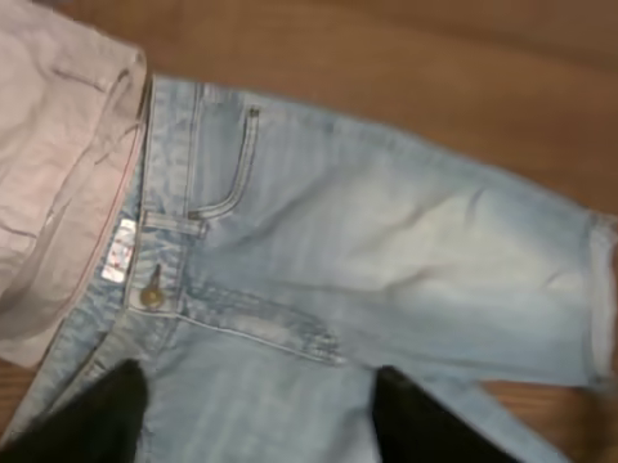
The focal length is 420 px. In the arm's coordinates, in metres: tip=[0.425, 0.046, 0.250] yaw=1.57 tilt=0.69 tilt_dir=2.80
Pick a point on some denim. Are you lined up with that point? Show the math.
Denim: at (362, 257)
Spot straight below the gripper: (170, 329)
Gap right in the image ≈ 0.178 m
Gap up in the image ≈ 0.068 m
Image right, in the arm's axes = (cos(yaw), sin(yaw)) = (cos(1.57), sin(1.57)) = (0.001, 1.000)
Image up, in the arm's axes = (-sin(yaw), cos(yaw)) = (-1.000, 0.001)
Move = gap right · image right + gap up · image up = 0.178 · (0.001, 1.000) + 0.068 · (-1.000, 0.001) = (-0.068, 0.178) m
Goal = tip + move = (0.425, 0.046) + (-0.068, 0.178) = (0.357, 0.224) m
Distance to move = √((-0.068)² + 0.178²) = 0.191 m
Lined up (within 0.02 m)? 0.191 ≥ 0.02, so no
